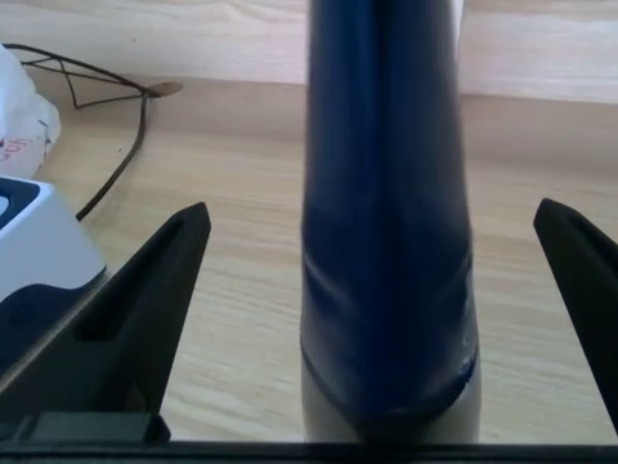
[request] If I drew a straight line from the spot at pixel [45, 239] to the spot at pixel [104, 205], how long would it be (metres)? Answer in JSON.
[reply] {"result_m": 0.122}
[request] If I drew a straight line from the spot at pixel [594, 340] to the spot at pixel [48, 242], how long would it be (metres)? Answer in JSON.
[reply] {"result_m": 0.259}
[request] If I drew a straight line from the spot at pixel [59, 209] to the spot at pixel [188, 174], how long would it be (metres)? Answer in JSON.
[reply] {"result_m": 0.141}
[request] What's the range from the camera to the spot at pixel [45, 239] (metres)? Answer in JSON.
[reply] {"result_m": 0.244}
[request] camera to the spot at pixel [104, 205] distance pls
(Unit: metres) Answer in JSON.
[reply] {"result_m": 0.362}
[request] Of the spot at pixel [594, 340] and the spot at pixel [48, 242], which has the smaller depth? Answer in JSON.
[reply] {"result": "spot at pixel [594, 340]"}
